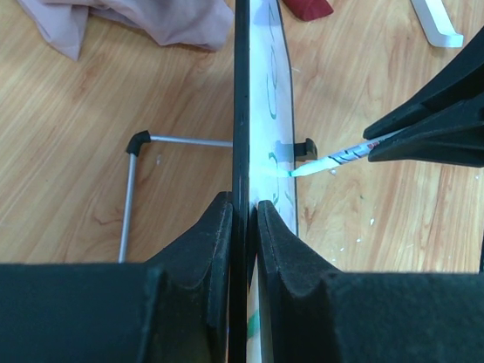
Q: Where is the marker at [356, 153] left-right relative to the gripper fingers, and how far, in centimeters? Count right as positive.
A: 7.6
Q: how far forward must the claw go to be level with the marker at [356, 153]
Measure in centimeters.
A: 9.2
